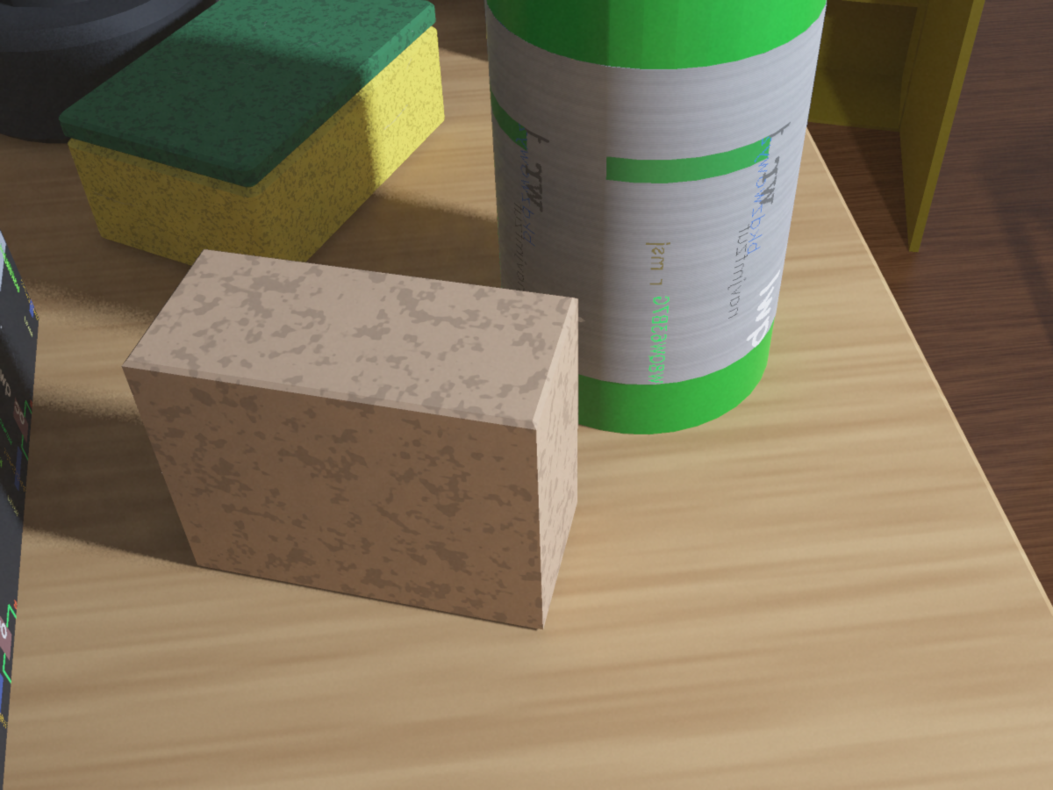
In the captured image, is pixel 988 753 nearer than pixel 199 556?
Yes

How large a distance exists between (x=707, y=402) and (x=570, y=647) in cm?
6.3

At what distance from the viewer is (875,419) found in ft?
0.807

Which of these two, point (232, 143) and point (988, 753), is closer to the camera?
point (988, 753)

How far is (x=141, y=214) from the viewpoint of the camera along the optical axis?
0.282 metres

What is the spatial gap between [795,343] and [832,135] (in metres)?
1.872

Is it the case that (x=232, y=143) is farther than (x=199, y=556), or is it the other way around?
(x=232, y=143)

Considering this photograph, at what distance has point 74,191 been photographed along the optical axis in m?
0.315

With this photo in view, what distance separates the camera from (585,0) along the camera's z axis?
0.588ft

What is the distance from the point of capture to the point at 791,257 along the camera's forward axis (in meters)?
0.286

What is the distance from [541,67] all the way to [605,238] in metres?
0.034

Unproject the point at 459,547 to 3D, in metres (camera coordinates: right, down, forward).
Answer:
(-0.012, 0.026, 0.198)

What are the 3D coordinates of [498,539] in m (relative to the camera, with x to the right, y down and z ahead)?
(-0.005, 0.024, 0.194)

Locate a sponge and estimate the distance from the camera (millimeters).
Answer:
(257, 125), 267 millimeters

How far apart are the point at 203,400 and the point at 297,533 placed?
1.31 inches

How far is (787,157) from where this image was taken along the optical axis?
8.25 inches

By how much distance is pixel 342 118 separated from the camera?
0.283 m

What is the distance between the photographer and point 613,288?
0.218m
